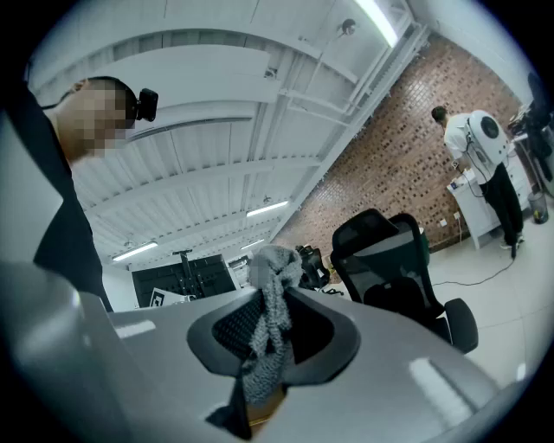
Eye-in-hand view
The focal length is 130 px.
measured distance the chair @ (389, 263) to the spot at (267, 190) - 300.3 centimeters.
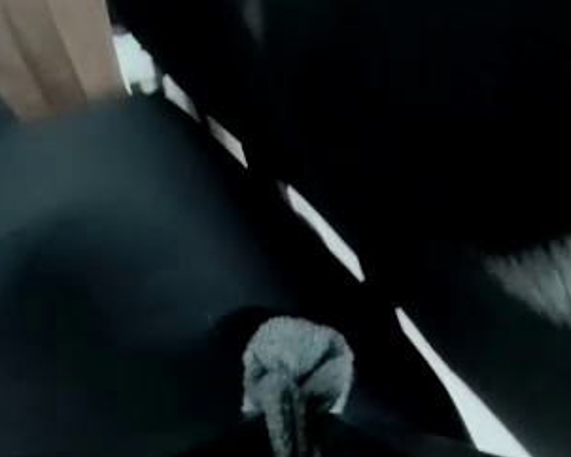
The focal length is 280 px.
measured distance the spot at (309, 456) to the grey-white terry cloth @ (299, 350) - 4.2 centimeters.
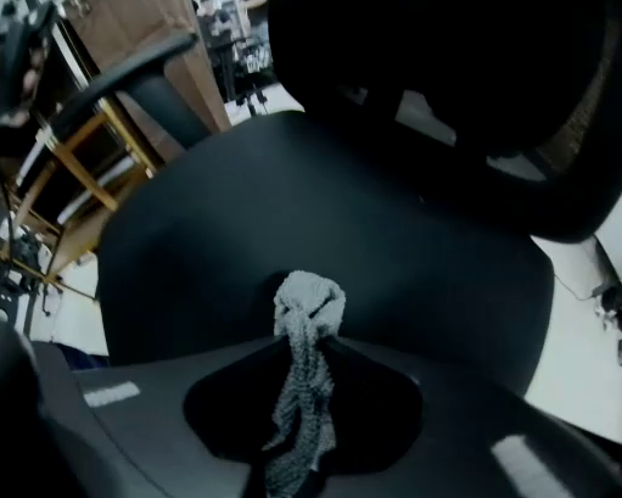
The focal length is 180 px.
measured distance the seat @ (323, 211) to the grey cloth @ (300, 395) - 15.9 centimeters.
